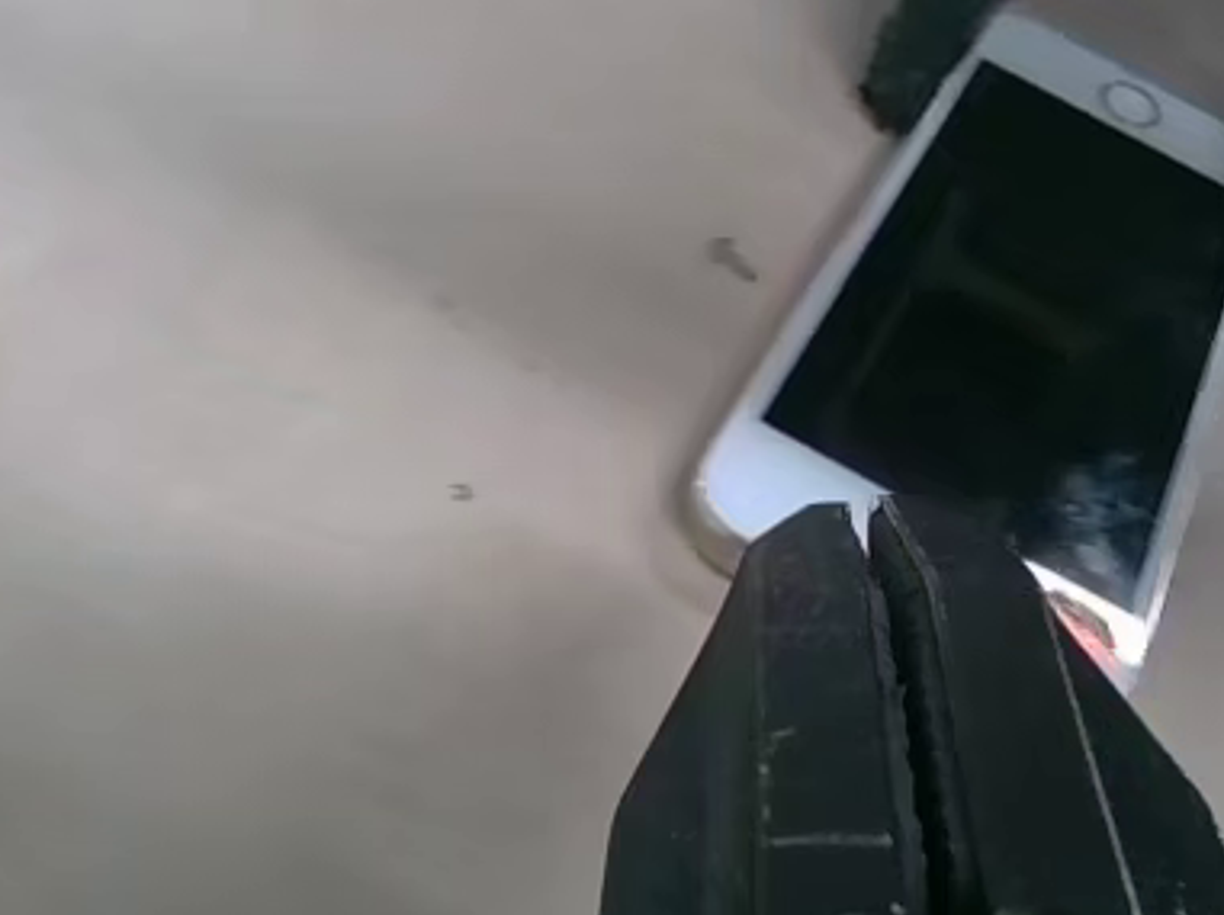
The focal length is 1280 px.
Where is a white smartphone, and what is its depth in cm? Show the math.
Pixel: (1010, 348)
Opposite edges: (815, 276), (1213, 391)
Size in pixels = sqrt((1213 - 815)**2 + (391 - 276)**2) = 414 px
Real size ~ 5.9 cm
Distance = focal length * real size / size in pixels = 1280 * 5.9 / 414 = 18.2 cm
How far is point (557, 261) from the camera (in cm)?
16.0
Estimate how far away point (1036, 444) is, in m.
0.164
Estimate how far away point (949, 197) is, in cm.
18.3
